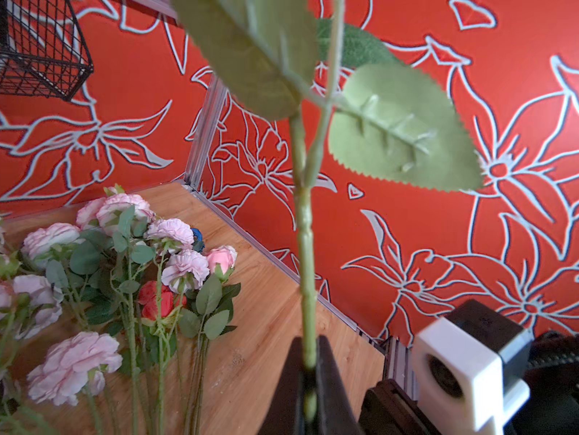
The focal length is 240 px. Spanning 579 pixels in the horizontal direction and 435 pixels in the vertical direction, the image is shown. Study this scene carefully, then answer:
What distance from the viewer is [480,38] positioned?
392 mm

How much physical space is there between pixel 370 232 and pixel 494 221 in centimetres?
25.1

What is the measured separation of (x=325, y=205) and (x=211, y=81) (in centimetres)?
42.3

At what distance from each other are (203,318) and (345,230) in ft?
1.23

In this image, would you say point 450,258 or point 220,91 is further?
point 220,91

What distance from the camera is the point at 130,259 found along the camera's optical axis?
40.1cm

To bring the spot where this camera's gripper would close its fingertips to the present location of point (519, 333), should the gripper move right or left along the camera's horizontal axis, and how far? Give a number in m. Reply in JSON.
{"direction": "right", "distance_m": 0.102}

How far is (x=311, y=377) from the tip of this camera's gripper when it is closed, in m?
0.02

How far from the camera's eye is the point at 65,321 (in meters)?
0.38

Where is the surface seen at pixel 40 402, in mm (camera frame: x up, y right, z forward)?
(-184, -265, 290)

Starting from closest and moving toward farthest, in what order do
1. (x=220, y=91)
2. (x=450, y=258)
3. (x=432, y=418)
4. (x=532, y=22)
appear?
(x=432, y=418) → (x=532, y=22) → (x=450, y=258) → (x=220, y=91)

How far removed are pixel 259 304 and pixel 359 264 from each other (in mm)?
272

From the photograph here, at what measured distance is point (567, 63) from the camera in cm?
35.0

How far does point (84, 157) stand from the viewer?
51.1cm

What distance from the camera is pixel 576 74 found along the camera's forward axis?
349 millimetres

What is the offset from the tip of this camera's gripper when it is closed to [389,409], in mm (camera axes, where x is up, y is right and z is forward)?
(-67, 58, 59)

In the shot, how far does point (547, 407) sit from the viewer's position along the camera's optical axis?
0.14m

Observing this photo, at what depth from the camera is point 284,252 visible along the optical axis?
733 mm

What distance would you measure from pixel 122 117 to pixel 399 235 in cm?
64.7

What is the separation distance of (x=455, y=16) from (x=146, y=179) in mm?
753

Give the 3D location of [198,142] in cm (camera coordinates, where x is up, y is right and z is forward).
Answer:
(20.5, -25.8, 72.0)

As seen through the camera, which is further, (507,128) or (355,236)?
(355,236)

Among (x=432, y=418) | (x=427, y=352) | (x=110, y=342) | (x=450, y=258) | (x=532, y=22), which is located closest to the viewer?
(x=427, y=352)

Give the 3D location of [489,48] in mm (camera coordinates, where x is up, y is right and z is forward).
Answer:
(276, 351, 389)

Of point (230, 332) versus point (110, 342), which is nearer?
point (110, 342)

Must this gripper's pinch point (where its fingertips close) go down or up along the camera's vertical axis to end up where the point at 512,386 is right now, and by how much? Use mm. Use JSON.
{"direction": "down", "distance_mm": 30}

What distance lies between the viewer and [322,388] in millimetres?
68
